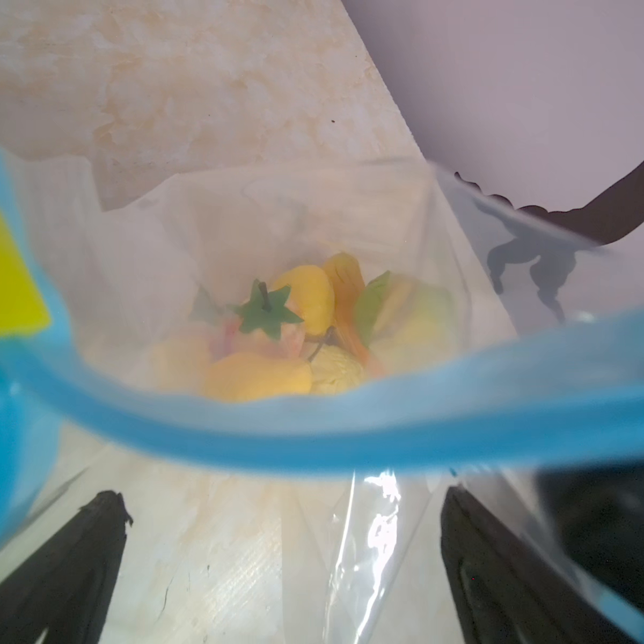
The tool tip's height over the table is 0.166 m.
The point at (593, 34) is 0.174 m above the table.
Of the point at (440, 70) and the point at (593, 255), the point at (593, 255) is higher.
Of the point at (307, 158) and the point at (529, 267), the point at (529, 267) is higher.
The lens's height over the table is 0.259 m.
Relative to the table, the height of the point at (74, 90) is 0.000 m.
